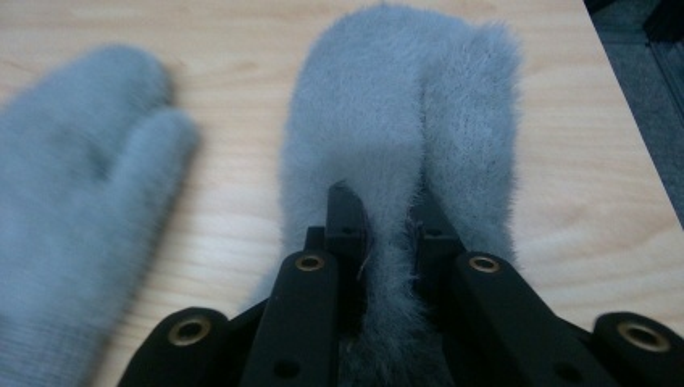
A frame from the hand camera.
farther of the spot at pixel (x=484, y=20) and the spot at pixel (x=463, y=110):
The spot at pixel (x=484, y=20)
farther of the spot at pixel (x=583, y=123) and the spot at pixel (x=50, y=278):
The spot at pixel (x=583, y=123)
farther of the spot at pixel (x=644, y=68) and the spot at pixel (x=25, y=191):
The spot at pixel (x=644, y=68)
